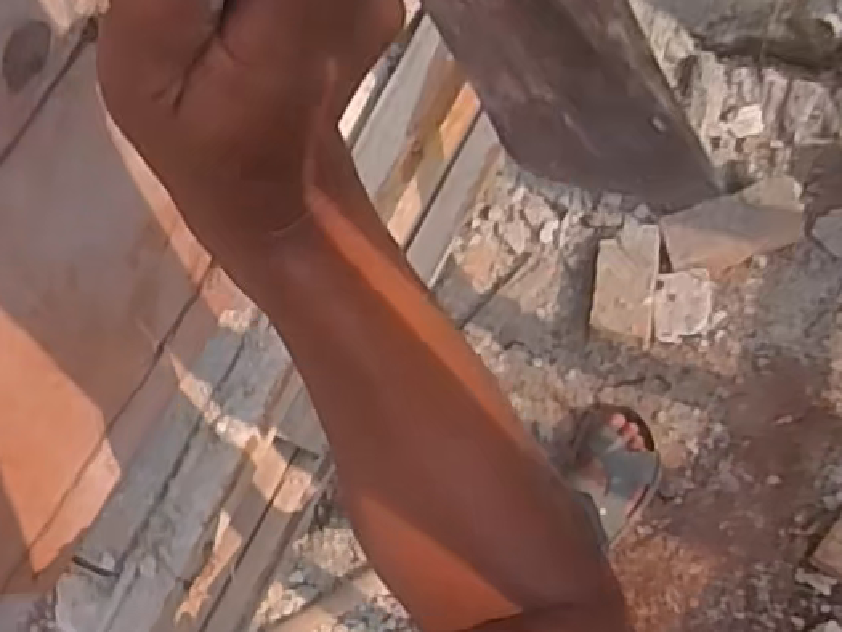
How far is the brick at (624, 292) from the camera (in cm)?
128.0
